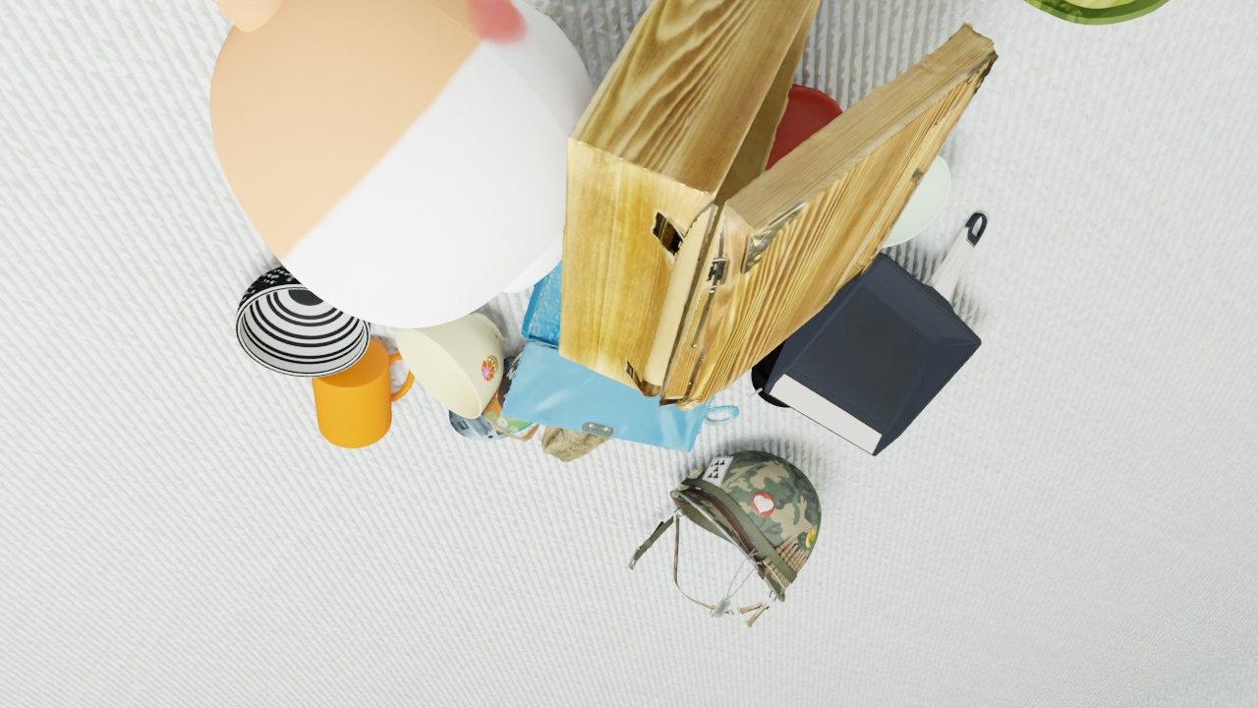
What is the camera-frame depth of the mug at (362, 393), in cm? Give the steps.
Opposite edges: (322, 434), (410, 371)
Real size across the line of sight ≈ 11.4 cm
Apparent size = √((410 - 322)² + (434 - 371)²) = 108 px
Focal length ≈ 900 px
Distance = focal length · real size / apparent size = 900 · 11.4 / 108 = 95.0 cm
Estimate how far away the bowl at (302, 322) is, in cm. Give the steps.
Opposite edges: (245, 291), (355, 364)
Real size across the line of sight ≈ 12.6 cm
Apparent size = √((355 - 245)² + (364 - 291)²) = 132 px
Distance = focal length · real size / apparent size = 900 · 12.6 / 132 = 85.9 cm
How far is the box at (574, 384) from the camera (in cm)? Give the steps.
Opposite edges: (516, 366), (708, 411)
Real size across the line of sight ≈ 20.5 cm
Apparent size = √((708 - 516)² + (411 - 366)²) = 197 px
Distance = focal length · real size / apparent size = 900 · 20.5 / 197 = 93.7 cm
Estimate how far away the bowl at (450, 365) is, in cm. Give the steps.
Opposite edges: (396, 342), (503, 342)
Real size across the line of sight ≈ 11.1 cm
Apparent size = 503 - 396 = 107 px
Distance = focal length · real size / apparent size = 900 · 11.1 / 107 = 93.4 cm
